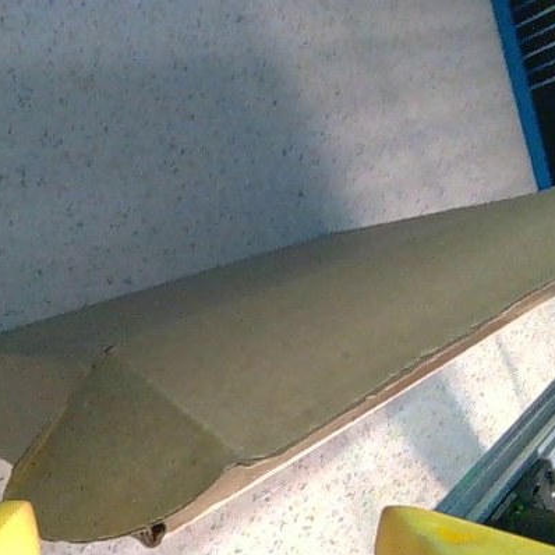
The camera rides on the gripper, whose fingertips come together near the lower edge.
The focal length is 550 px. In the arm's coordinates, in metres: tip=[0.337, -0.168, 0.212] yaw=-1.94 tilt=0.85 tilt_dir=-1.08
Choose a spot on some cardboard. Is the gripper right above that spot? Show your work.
Cardboard: at (137, 407)
Spot straight below the gripper: (128, 508)
Offset right in the image ≈ 0.006 m
Offset up in the image ≈ 0.021 m
Image right, in the arm's axes = (cos(yaw), sin(yaw)) = (cos(-1.94), sin(-1.94)) = (-0.361, -0.933)
Image up, in the arm's axes = (-sin(yaw), cos(yaw)) = (0.933, -0.361)
Move = offset right × image right + offset up × image up = 0.006 × (-0.361, -0.933) + 0.021 × (0.933, -0.361) = (0.017, -0.013) m
Goal = tip + move = (0.337, -0.168) + (0.017, -0.013) = (0.354, -0.181) m
Distance to move = √(0.017² + (-0.013)²) = 0.021 m
Lined up (within 0.02 m)? 0.021 ≥ 0.02, so no
